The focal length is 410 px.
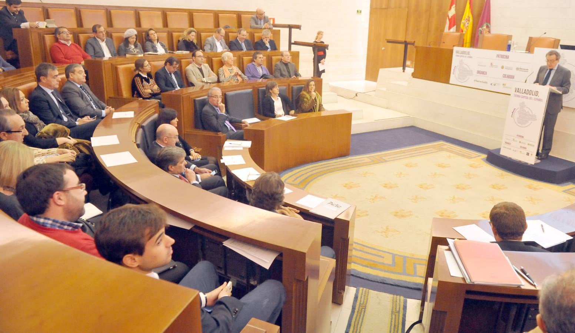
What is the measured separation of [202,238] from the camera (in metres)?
1.91

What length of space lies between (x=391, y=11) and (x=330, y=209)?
9.34 m

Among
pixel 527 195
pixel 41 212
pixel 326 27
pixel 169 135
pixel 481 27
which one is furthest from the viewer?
pixel 326 27

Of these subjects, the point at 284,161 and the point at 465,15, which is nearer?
the point at 284,161

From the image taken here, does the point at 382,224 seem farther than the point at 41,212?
Yes

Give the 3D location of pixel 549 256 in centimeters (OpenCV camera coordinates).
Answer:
(115, 39, 181)

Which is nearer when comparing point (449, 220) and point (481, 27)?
point (449, 220)

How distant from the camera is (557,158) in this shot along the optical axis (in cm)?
569

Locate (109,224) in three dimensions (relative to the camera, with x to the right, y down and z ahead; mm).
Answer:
(-577, 188, 1342)

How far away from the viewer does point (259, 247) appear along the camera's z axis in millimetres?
1614

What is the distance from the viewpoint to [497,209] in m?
2.07

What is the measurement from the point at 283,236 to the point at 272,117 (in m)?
4.13

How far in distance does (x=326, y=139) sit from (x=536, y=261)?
3.97m

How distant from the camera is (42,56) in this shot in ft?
17.1

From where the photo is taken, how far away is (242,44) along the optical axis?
7414mm

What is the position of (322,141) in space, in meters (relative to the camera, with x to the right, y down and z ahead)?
(0.47, -0.34, 5.59)

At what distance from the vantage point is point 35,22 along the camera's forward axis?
534 centimetres

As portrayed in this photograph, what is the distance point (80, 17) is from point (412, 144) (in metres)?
5.80

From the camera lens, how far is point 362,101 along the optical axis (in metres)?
9.05

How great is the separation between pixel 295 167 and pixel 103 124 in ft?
8.34

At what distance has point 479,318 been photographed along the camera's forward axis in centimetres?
174

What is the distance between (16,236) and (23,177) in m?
0.57

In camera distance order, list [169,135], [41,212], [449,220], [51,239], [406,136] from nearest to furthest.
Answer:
[51,239] → [41,212] → [449,220] → [169,135] → [406,136]
